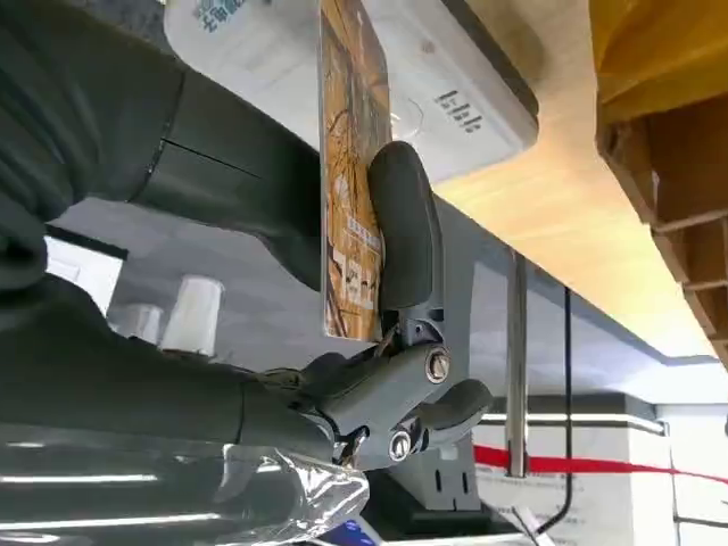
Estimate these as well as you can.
pixel (505,39) camera distance = 0.175m
closer to viewer pixel (655,215) vs the white sensor box at pixel (452,79) = Pixel (655,215)
depth at pixel (523,29) = 0.173m
